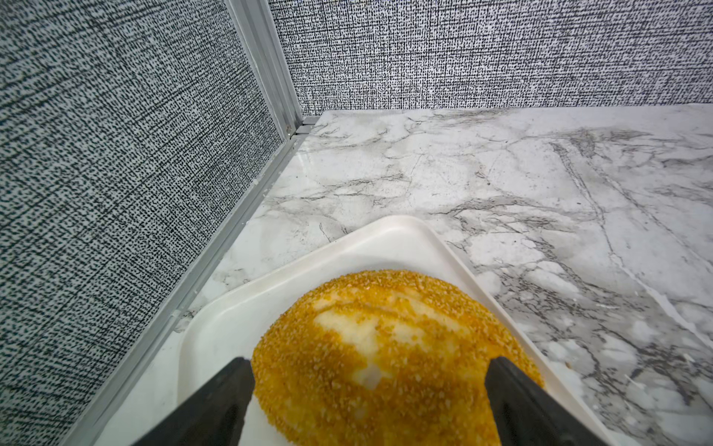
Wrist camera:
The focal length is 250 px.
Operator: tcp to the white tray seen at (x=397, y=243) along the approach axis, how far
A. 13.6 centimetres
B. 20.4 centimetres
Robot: A
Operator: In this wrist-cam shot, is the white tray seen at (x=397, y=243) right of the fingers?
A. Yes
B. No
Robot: A
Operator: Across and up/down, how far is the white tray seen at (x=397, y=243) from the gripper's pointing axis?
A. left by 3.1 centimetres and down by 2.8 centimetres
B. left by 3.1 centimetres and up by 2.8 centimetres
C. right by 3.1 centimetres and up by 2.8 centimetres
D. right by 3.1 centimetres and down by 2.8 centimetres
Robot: D
